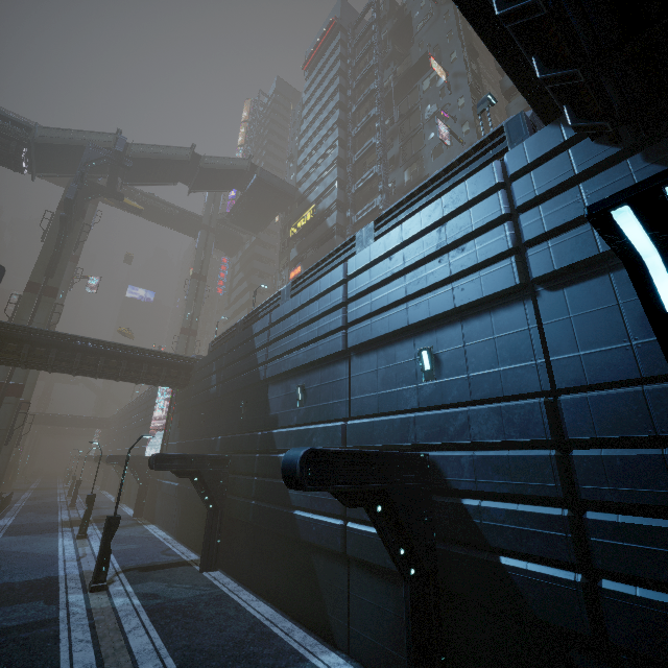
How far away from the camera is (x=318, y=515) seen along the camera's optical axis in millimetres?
10703

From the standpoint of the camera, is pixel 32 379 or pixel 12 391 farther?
pixel 32 379

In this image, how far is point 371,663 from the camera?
26.5 ft

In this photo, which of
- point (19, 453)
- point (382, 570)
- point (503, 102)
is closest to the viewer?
point (382, 570)

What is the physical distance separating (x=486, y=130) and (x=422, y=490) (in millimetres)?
30663

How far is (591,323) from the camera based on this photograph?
20.1ft

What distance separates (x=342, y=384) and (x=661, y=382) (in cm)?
791

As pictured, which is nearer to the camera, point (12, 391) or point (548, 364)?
point (548, 364)

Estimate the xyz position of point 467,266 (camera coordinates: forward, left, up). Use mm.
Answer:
(8305, -3309, 1674)

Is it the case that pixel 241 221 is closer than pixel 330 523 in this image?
No

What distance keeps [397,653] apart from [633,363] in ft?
26.0

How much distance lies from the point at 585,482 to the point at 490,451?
1.67 meters

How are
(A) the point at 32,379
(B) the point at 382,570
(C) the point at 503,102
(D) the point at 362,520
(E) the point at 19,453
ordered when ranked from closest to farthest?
(B) the point at 382,570 → (D) the point at 362,520 → (A) the point at 32,379 → (C) the point at 503,102 → (E) the point at 19,453

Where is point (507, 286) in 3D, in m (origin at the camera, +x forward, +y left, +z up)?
(7.34, -3.82, 1.04)

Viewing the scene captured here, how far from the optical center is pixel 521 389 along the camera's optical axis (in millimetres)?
6809

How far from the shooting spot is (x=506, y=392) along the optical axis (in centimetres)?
703

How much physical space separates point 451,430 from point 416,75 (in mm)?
41139

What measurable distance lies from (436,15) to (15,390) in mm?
51731

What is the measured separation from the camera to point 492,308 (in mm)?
7742

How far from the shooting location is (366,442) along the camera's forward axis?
9609mm

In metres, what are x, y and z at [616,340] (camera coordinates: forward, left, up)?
(5.77, -4.87, -0.12)

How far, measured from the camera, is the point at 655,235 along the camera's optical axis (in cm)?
140

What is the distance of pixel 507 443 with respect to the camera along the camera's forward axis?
21.7ft
